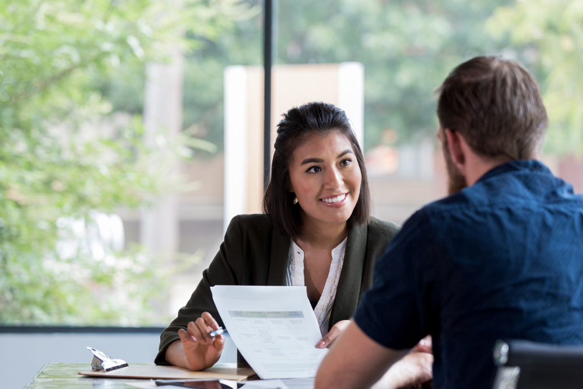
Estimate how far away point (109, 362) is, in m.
3.472
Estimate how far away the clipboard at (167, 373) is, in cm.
344.9
